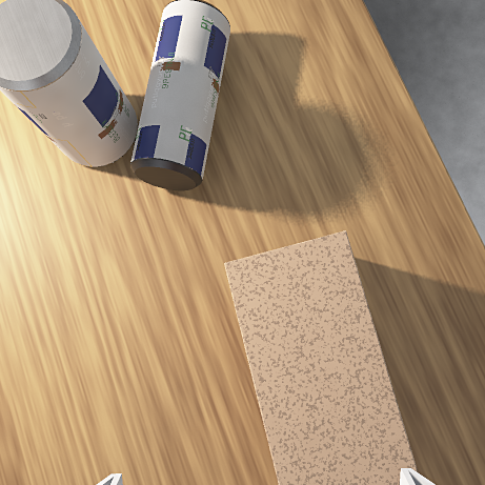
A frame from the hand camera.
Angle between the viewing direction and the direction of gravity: 17 deg
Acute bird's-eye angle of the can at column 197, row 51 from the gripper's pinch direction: 80 deg
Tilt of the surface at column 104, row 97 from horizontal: 90 deg
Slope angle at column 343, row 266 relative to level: 0 deg
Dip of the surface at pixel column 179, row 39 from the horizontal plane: 4 deg
